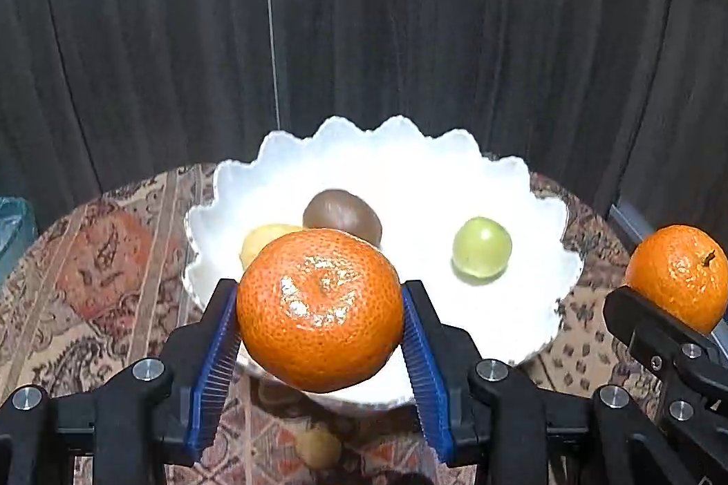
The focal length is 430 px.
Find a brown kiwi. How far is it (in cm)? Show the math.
Pixel: (337, 209)
Edges: (308, 204), (380, 224)
Apparent span = √((380 − 308)² + (224 − 204)²) = 75 px
True span ≈ 5.8 cm
Distance from the camera = focal length × true span / apparent span = 430 × 5.8 / 75 = 33.3 cm
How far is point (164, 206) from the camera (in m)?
0.42
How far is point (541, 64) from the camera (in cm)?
63.7
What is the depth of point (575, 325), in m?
0.28
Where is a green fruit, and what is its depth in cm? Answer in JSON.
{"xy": [483, 244], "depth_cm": 29.7}
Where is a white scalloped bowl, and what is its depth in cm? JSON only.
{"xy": [426, 184], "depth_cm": 39.4}
